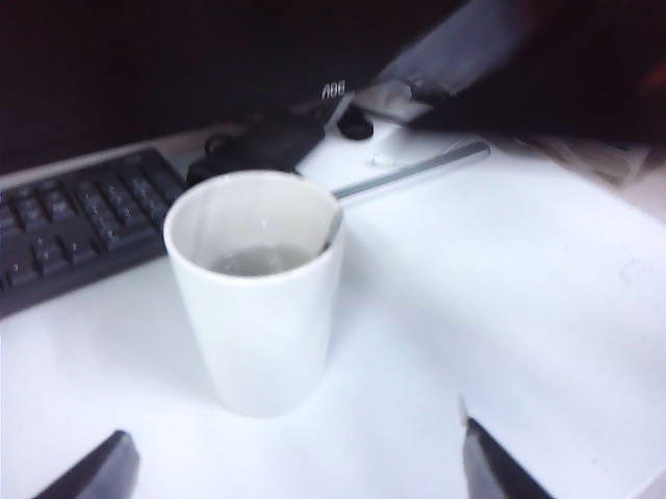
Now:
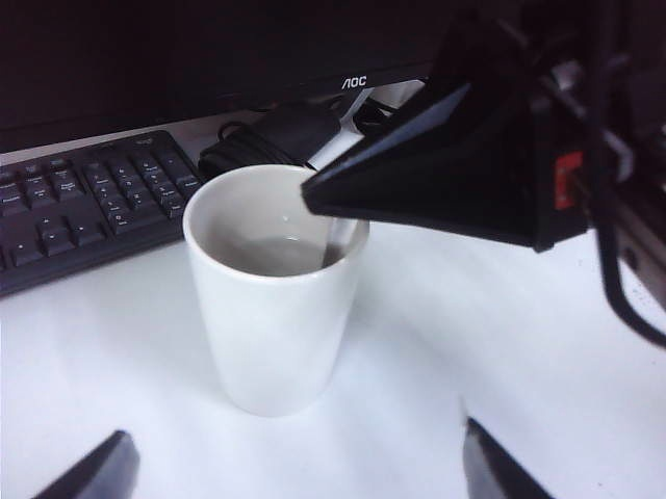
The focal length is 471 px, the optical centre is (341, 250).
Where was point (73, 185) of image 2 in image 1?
[65, 205]
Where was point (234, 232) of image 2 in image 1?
[219, 239]
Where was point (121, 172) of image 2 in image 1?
[111, 189]
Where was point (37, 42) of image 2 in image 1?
[22, 69]
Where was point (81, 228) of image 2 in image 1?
[75, 246]
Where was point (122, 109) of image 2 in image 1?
[107, 129]
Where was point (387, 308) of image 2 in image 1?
[376, 306]
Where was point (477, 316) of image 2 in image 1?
[464, 308]
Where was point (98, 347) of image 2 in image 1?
[96, 360]
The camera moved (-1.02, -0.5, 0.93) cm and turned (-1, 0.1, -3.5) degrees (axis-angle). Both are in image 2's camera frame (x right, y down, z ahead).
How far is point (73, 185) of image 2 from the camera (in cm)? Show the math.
In image 1: (65, 205)
Lens distortion: small
With the camera's turn undone = (65, 205) rotated by (1, -0.1, 3.5) degrees = (67, 180)
Shift in x = 67 - 73 = -6 px, too small to triangulate
Estimated depth ≈ 34.8 cm
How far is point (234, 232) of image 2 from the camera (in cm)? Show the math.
In image 1: (219, 239)
Lens distortion: small
With the camera's turn undone = (219, 239) rotated by (1, -0.1, 3.5) degrees = (219, 223)
Shift in x = 219 - 234 = -15 px
Pixels from centre = 219 - 341 = -122 px
Depth = (focal length * move right - pixels from centre * move ahead) / shift = (471 * (-1.02) - (-122) * 0.93) / (-15) = (-480.42 - (-113.46)) / (-15) = -366.96 / (-15) = 24.5 cm
